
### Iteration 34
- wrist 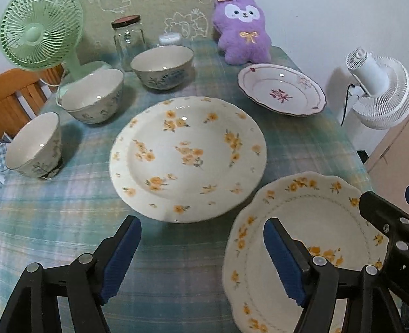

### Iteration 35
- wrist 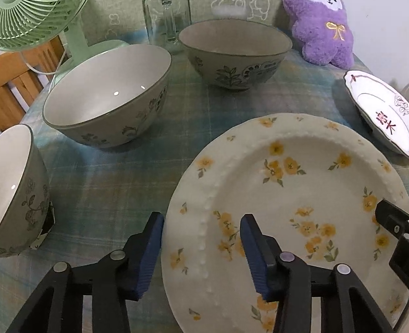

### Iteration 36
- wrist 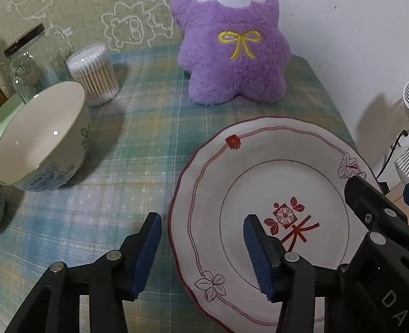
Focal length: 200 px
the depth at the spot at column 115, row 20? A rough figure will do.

Close to 0.25 meters.

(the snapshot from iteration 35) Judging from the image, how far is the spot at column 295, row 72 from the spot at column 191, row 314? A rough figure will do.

I get 0.32 meters.

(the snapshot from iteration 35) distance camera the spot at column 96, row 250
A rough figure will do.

That's 0.13 meters.

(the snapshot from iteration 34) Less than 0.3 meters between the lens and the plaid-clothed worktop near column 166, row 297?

yes

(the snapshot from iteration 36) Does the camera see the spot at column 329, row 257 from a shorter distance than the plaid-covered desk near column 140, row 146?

yes

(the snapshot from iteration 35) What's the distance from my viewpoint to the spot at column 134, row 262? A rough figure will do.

0.07 meters or so.

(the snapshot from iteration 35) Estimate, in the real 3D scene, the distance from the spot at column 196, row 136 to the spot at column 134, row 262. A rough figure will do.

The distance is about 0.14 meters.

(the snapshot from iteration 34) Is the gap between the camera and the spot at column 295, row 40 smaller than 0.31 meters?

no

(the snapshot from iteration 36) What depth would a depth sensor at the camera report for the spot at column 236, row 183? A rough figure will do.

Estimated at 0.16 meters.

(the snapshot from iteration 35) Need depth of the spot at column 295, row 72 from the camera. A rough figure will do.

Roughly 0.26 meters.

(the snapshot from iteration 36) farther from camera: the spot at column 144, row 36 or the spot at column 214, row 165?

the spot at column 144, row 36

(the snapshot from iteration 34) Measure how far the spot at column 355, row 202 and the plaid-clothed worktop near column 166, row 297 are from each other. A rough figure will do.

Approximately 0.25 meters.

